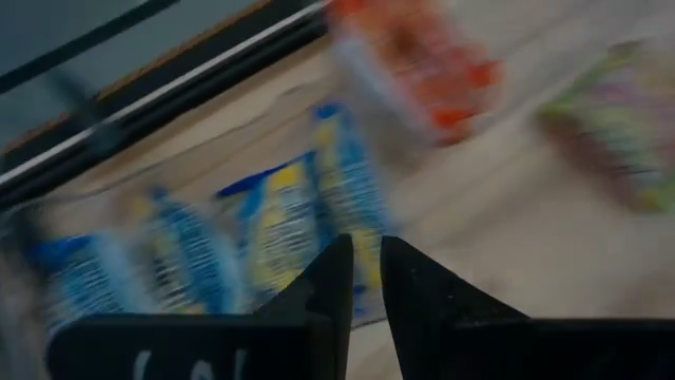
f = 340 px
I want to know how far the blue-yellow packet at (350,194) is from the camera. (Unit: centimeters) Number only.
23.5
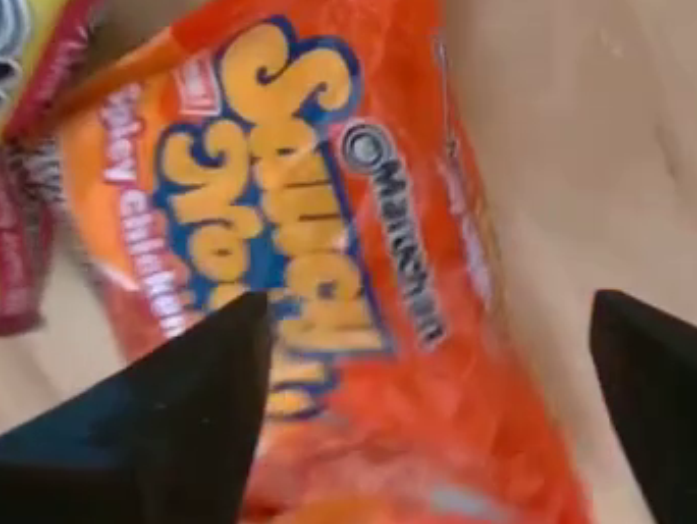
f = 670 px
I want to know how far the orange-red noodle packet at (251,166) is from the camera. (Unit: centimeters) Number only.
13.2
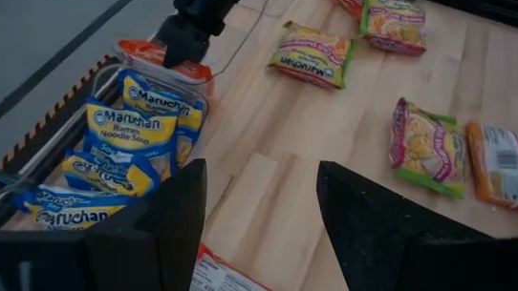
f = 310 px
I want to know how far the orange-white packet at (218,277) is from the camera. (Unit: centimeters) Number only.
36.4
